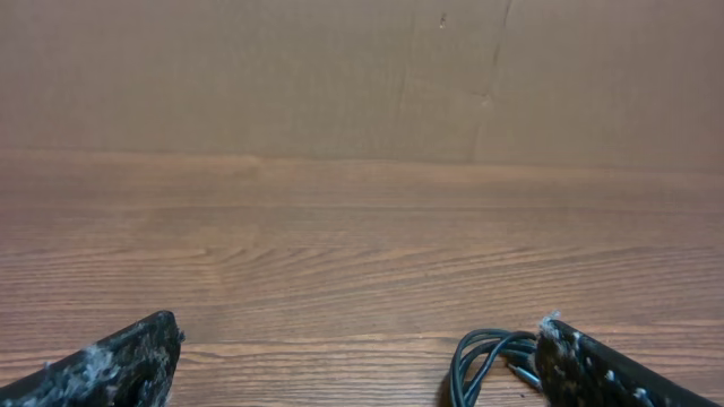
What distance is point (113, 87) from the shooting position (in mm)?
526

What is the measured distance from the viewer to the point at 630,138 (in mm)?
689

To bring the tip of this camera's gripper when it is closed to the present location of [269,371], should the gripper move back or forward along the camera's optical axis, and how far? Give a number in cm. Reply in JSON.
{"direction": "forward", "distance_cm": 17.5}

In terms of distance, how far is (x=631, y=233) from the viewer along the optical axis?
19.49 inches

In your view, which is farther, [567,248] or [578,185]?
[578,185]

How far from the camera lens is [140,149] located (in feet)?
1.879

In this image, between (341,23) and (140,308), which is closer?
(140,308)

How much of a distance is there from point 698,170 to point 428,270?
730mm

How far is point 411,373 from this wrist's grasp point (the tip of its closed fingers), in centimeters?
21.1

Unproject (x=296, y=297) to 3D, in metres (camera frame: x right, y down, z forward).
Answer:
(-0.061, 0.085, 0.336)

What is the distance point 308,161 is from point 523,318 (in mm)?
399

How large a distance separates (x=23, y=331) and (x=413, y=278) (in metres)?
0.326

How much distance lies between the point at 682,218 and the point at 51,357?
2.524ft

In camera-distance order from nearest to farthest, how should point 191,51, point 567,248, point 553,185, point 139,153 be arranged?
point 567,248
point 191,51
point 139,153
point 553,185

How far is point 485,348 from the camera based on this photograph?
27.7 centimetres

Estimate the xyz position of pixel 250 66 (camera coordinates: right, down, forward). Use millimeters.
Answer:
(-166, -204, 539)

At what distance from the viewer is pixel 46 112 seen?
1.738 ft

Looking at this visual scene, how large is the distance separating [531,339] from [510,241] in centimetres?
17.9

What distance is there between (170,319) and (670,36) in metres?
0.819

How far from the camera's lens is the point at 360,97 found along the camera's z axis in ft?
1.914

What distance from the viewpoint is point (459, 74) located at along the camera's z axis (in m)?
0.588

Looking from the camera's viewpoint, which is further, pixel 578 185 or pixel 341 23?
pixel 578 185

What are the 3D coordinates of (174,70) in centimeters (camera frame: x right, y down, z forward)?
(-27.3, -19.4, 52.8)

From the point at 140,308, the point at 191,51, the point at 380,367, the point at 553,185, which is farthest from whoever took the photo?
the point at 553,185

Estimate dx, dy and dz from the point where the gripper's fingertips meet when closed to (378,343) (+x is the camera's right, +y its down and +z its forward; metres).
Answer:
(0.013, 0.080, 0.206)

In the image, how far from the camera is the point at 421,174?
23.51 inches

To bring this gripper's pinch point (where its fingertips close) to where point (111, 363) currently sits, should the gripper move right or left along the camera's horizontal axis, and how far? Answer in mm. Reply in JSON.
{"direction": "left", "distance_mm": 47}
